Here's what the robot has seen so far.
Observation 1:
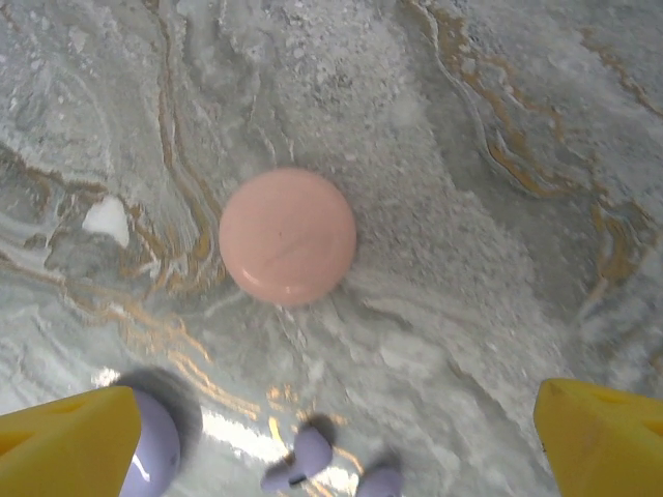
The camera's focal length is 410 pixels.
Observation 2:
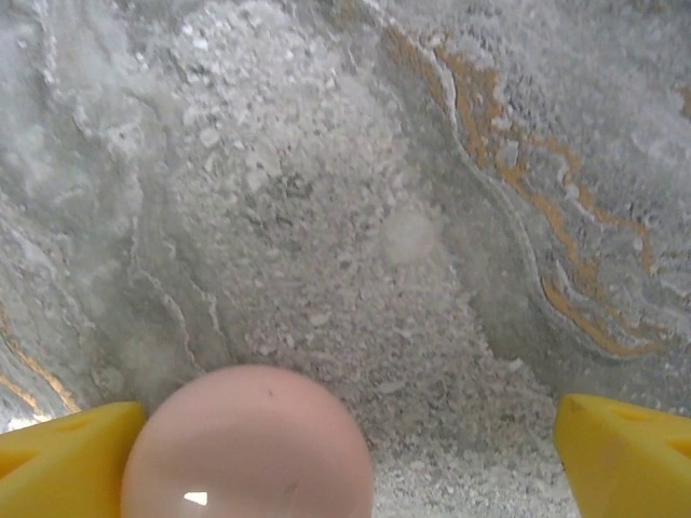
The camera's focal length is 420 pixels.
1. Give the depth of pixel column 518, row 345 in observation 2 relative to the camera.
~9.8 cm
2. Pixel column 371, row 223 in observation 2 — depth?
~9.3 cm
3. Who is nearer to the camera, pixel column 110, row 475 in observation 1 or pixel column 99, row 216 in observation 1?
pixel column 110, row 475 in observation 1
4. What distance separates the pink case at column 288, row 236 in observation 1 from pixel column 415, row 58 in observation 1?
~8.3 cm
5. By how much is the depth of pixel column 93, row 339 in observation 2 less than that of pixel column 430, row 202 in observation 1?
6.2 cm
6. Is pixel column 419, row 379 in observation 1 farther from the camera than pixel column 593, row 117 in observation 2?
yes
